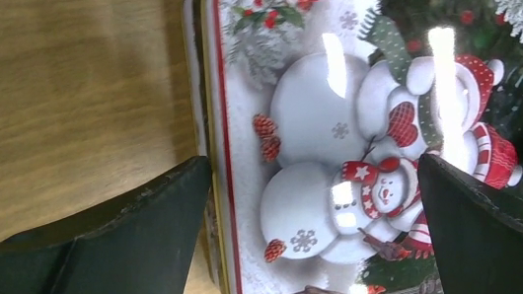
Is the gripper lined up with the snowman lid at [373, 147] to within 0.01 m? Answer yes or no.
no
